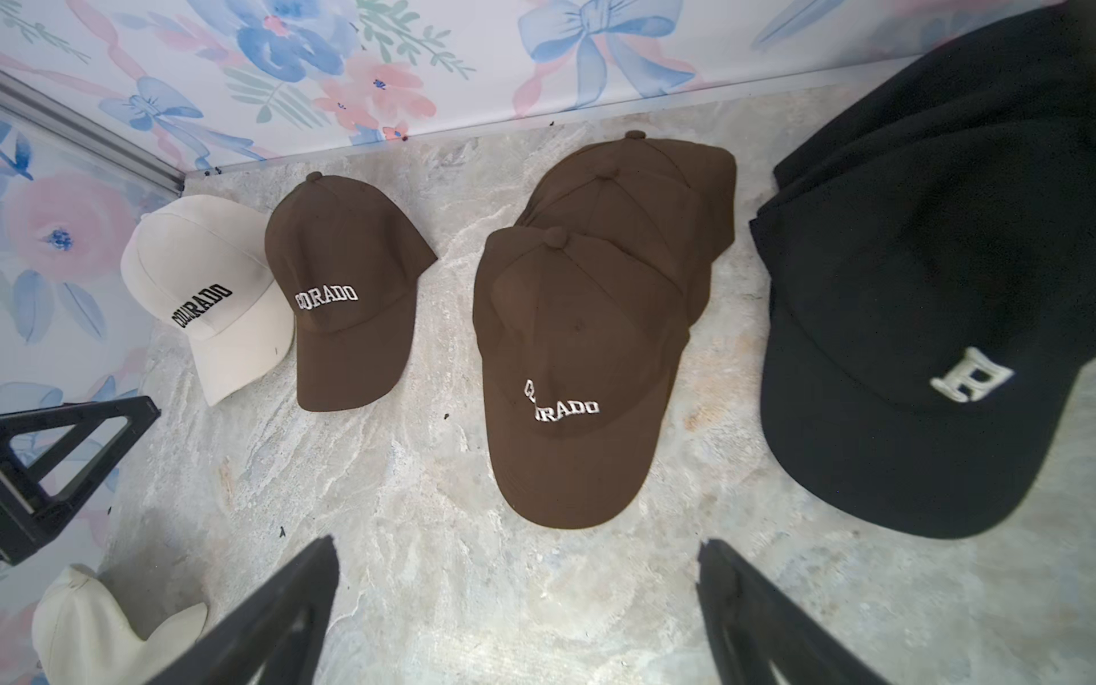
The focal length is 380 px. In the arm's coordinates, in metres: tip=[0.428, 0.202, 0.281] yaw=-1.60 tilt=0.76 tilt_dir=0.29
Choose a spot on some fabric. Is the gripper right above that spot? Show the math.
Fabric: pixel (926, 241)
Going straight down, the gripper lands at: (608, 480)
Error right in the image: about 0.202 m
Error up in the image: about 0.140 m
Image right, in the arm's axes = (cos(yaw), sin(yaw)) = (cos(-1.60), sin(-1.60)) = (-0.029, -1.000)
Image up, in the arm's axes = (-sin(yaw), cos(yaw)) = (1.000, -0.029)
Move = error right * image right + error up * image up = 0.202 * (-0.029, -1.000) + 0.140 * (1.000, -0.029) = (0.134, -0.206) m
New position = tip + move = (0.428, 0.202) + (0.134, -0.206) = (0.562, -0.004) m
Length of the move = sqrt(0.134^2 + (-0.206)^2) = 0.246 m
Lined up (within 0.02 m)? 0.246 >= 0.02, so no
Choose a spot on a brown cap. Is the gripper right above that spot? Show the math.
Brown cap: pixel (348, 253)
Going straight down, the gripper lands at: (608, 480)
Error right in the image: about -0.239 m
Error up in the image: about 0.197 m
Image right, in the arm's axes = (cos(yaw), sin(yaw)) = (cos(-1.60), sin(-1.60)) = (-0.029, -1.000)
Image up, in the arm's axes = (-sin(yaw), cos(yaw)) = (1.000, -0.029)
Move = error right * image right + error up * image up = -0.239 * (-0.029, -1.000) + 0.197 * (1.000, -0.029) = (0.204, 0.233) m
New position = tip + move = (0.428, 0.202) + (0.204, 0.233) = (0.632, 0.435) m
Length of the move = sqrt(0.204^2 + 0.233^2) = 0.310 m
Lined up (within 0.02 m)? 0.310 >= 0.02, so no
